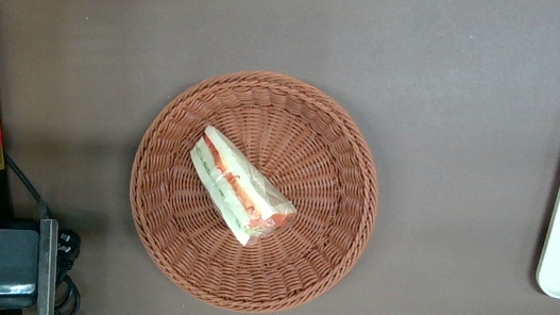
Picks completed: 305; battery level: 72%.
Input: Which lies at the greater depth: the round reddish-brown basket at (329, 251) or the sandwich at (239, 187)?
Output: The round reddish-brown basket.
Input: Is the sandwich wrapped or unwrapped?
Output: The sandwich is wrapped in clear plastic.
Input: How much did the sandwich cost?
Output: Can't tell from the photo.
Input: I want to know how far the round reddish-brown basket at (329, 251) is from the sandwich at (239, 187).
Output: 15.8 cm.
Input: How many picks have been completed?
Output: 305 picks have been completed.
Input: Tell me how wide the round reddish-brown basket at (329, 251) is.
Output: 29.1 cm.
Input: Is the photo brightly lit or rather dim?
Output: Rather dim.
